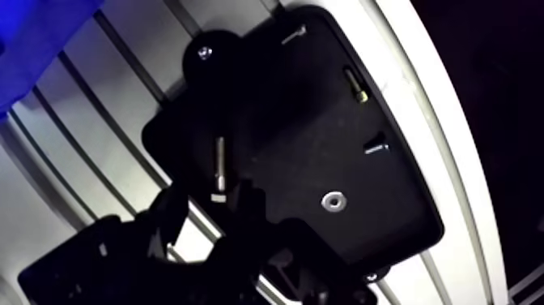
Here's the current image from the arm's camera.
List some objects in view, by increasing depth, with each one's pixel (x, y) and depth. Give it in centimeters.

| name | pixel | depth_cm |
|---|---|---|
| blue cloth | [33, 32] | 13.3 |
| long metal bolt | [362, 96] | 17.8 |
| small silver screw | [205, 53] | 18.0 |
| black plastic tray | [308, 122] | 19.9 |
| metal washer | [334, 201] | 22.4 |

